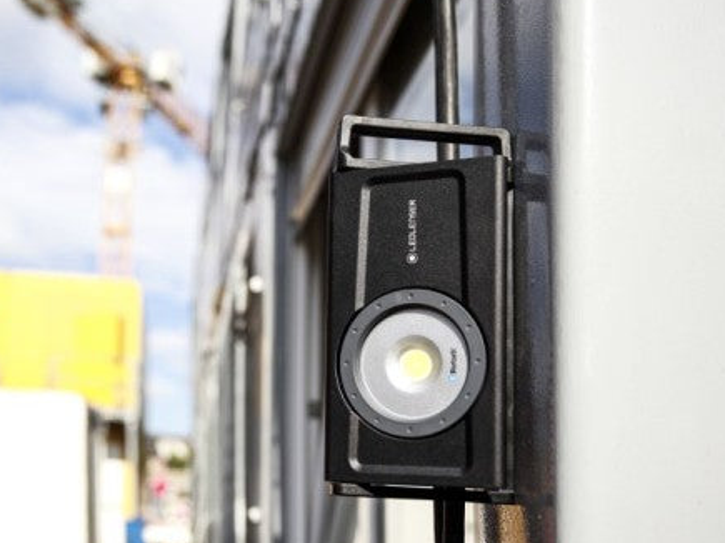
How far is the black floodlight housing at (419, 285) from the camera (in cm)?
74.4
